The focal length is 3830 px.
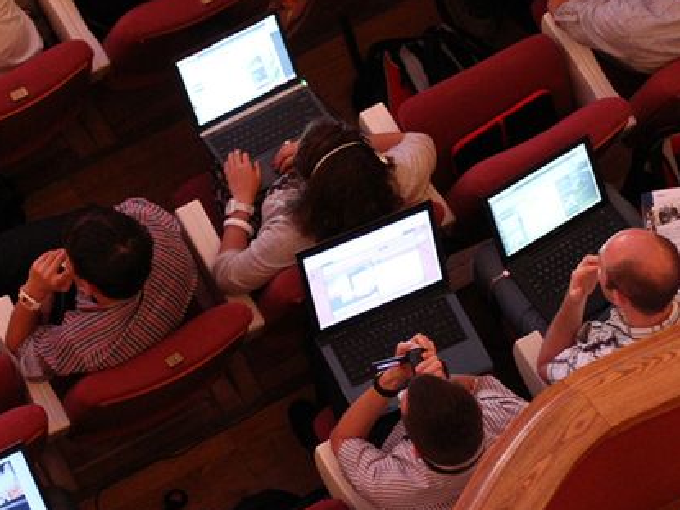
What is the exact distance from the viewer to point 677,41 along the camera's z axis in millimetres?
8904

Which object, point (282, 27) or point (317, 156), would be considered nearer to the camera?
point (317, 156)

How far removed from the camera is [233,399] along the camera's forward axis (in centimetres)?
939

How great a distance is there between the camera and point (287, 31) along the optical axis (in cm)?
1001

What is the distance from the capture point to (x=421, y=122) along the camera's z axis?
29.1 ft

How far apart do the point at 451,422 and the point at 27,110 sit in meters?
1.80

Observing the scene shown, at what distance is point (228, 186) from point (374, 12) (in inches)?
62.5

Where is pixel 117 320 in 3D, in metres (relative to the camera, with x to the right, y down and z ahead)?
(-0.48, 0.14, 8.21)

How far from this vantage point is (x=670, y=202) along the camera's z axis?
881 centimetres

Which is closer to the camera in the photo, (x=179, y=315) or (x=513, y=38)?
(x=179, y=315)

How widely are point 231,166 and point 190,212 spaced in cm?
18

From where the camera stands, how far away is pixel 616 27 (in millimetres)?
8902

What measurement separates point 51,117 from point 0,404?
913 millimetres

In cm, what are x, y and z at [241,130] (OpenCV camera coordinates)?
(-23, -29, 900)

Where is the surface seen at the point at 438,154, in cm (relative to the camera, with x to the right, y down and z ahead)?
(23, -23, 901)

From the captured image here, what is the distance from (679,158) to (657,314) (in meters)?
1.39

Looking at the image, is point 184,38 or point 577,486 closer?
point 577,486

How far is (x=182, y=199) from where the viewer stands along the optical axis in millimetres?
9333

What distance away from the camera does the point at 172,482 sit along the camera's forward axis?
9.20 meters

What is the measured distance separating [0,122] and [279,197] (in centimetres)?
70

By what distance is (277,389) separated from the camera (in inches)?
370
